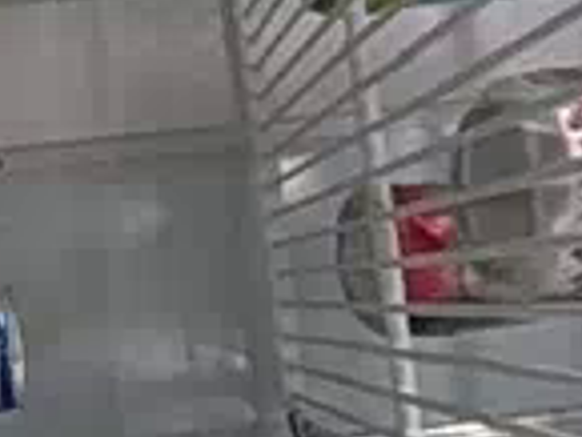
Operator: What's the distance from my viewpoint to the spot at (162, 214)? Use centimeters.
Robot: 51.4 cm
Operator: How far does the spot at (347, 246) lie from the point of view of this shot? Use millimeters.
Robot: 399 mm
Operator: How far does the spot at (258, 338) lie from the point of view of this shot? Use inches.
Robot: 20.4 in
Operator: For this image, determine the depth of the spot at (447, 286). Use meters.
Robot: 0.369 m
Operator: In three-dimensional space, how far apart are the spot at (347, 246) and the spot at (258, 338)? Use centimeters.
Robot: 13.9 cm
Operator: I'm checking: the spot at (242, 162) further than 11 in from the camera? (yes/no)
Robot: yes
